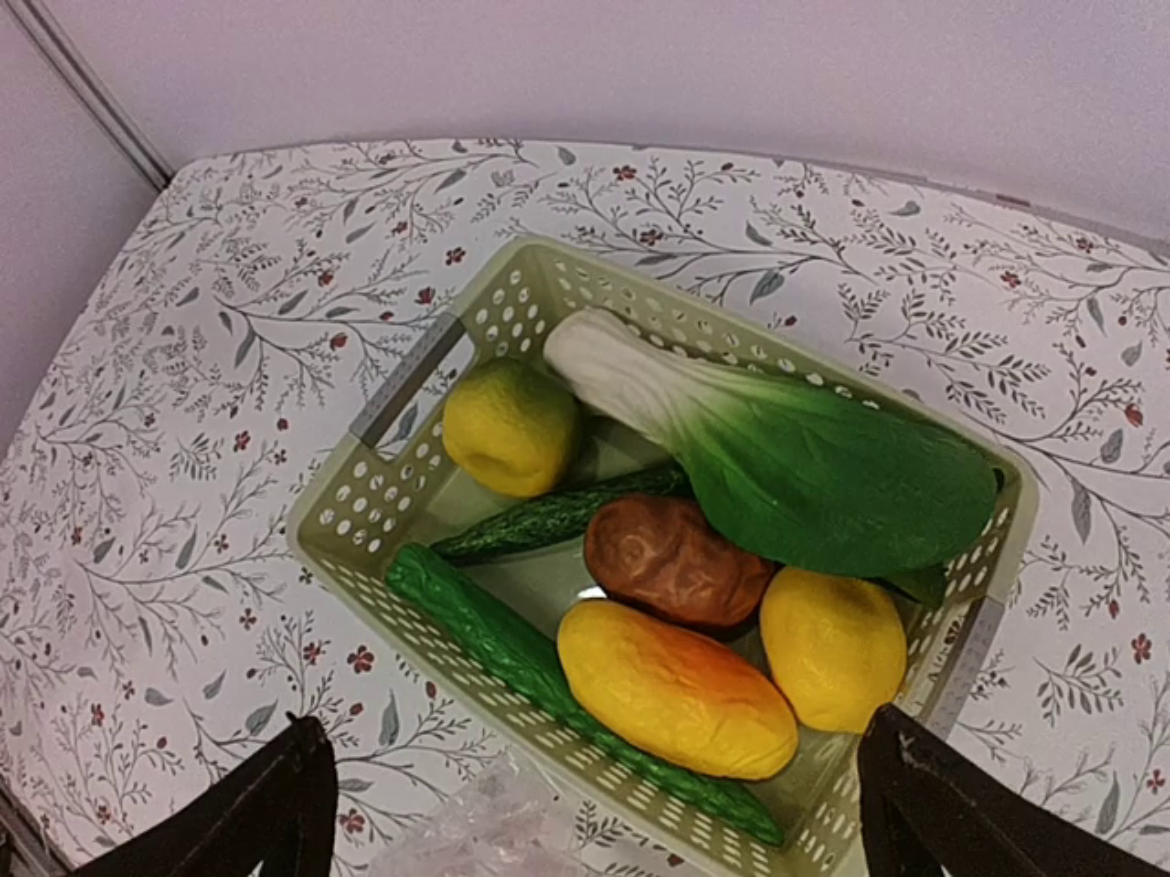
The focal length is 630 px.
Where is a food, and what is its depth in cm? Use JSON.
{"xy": [677, 558], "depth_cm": 26.5}
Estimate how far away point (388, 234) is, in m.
0.477
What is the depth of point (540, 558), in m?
0.329
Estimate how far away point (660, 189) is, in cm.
44.2
